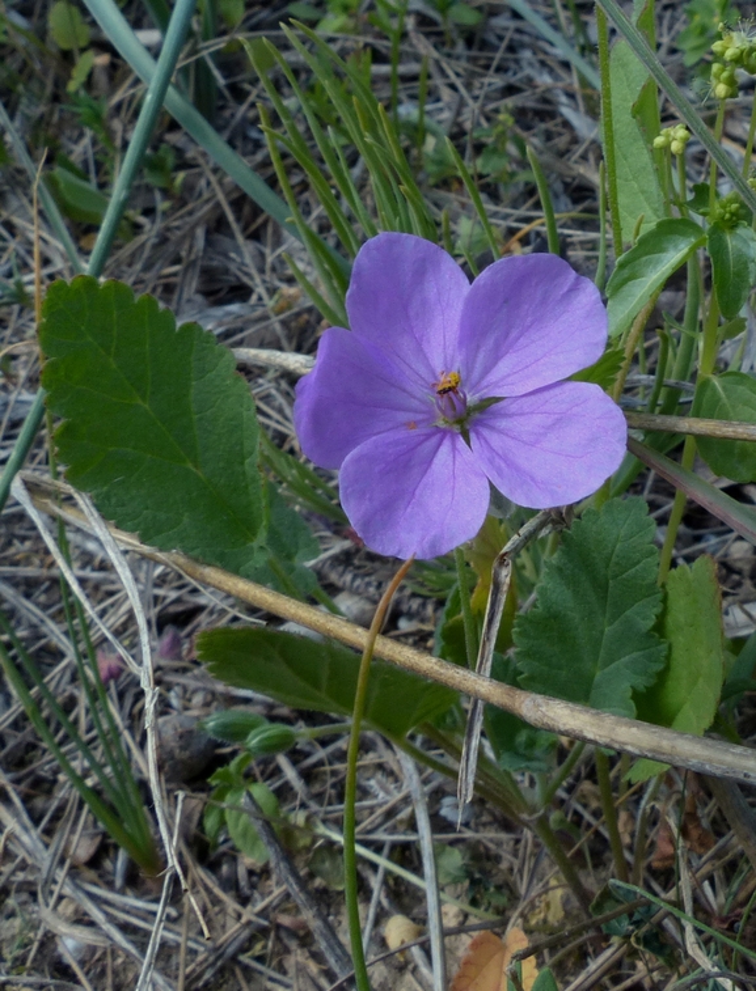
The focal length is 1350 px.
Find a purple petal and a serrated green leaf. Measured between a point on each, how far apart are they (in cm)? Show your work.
Purple petal: pixel (409, 303), depth: about 13.6 cm
Serrated green leaf: pixel (155, 423), depth: about 14.4 cm
Gap in the image plane: about 2.9 cm
Depth gap = 14.4 - 13.6 = 0.8 cm
Straight-line distance = sqrt(gap in the image plane^2 + depth gap^2) = sqrt(2.9^2 + 0.8^2) = 3.0 cm
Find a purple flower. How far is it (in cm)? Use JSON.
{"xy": [456, 393], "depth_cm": 13.8}
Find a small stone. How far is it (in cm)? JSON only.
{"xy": [182, 748], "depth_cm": 18.1}
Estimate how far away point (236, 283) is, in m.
0.23
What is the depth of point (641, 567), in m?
0.14
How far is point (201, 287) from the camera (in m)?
0.23
